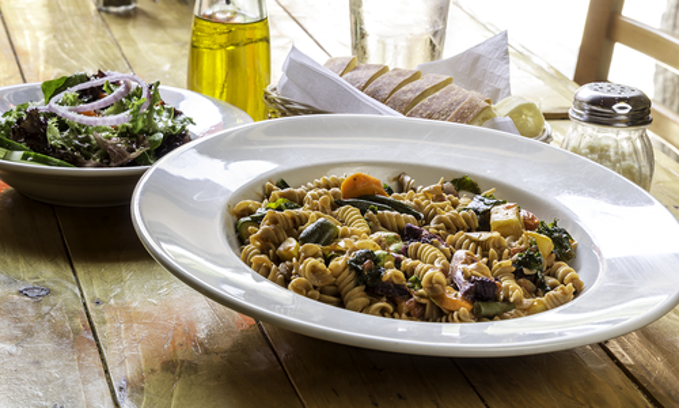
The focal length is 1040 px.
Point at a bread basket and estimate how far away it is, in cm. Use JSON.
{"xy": [307, 109], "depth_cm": 85.6}
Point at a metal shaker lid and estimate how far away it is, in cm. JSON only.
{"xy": [611, 105], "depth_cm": 78.3}
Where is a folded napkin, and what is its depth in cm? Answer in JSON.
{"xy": [351, 99], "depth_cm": 85.9}
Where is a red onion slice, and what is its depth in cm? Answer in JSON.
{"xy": [101, 104], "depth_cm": 79.3}
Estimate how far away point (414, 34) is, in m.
1.030
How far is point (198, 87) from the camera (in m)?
0.890
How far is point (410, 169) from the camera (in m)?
0.762
